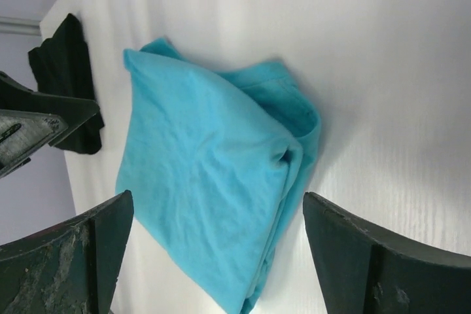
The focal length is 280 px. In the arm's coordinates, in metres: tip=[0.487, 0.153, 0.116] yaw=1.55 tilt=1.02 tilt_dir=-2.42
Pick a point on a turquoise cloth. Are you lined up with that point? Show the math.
Turquoise cloth: at (220, 156)
Going straight down, the gripper lands at: (287, 177)
Gap right in the picture ≈ -0.070 m
Gap up in the picture ≈ 0.005 m
Picture right, in the arm's axes = (cos(yaw), sin(yaw)) = (cos(1.55), sin(1.55)) = (0.021, 1.000)
Picture up, in the arm's axes = (-sin(yaw), cos(yaw)) = (-1.000, 0.021)
Move = gap right × picture right + gap up × picture up = -0.070 × (0.021, 1.000) + 0.005 × (-1.000, 0.021) = (-0.006, -0.070) m
Target = tip + move = (0.487, 0.153) + (-0.006, -0.070) = (0.481, 0.083) m
Length of the move = √((-0.006)² + (-0.070)²) = 0.070 m
Lined up (within 0.02 m)? 0.070 ≥ 0.02, so no
